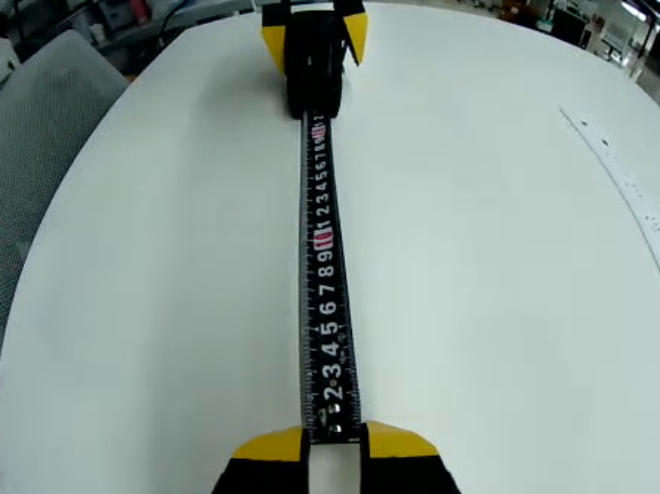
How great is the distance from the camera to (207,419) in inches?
5.06

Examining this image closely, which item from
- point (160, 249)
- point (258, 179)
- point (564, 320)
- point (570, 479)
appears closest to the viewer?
point (570, 479)

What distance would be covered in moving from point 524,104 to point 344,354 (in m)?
0.330

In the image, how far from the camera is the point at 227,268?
0.174 meters

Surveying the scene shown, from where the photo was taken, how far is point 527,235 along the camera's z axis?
178mm

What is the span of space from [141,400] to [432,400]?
0.153 meters

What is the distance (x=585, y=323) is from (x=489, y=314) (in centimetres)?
7.3

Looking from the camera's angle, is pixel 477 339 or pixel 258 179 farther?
pixel 258 179

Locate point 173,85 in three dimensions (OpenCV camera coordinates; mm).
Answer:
(-198, -212, 327)

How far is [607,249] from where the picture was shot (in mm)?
171

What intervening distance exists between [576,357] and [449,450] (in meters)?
0.096

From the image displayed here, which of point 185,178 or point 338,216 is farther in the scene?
point 185,178

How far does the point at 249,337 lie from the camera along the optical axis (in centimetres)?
15.1

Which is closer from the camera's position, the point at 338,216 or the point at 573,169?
the point at 338,216

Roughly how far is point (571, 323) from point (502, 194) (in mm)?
101

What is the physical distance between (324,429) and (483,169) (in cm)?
20.4

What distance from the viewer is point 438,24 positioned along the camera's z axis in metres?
0.427

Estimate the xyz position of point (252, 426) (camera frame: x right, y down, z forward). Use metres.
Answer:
(-0.038, 0.083, 0.127)

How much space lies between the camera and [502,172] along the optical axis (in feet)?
0.691

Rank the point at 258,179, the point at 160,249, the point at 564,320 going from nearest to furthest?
the point at 564,320
the point at 160,249
the point at 258,179

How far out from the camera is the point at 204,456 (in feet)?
0.387

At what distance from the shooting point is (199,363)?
14.4 cm

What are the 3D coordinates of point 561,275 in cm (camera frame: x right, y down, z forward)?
(14.9, 1.4, 16.1)
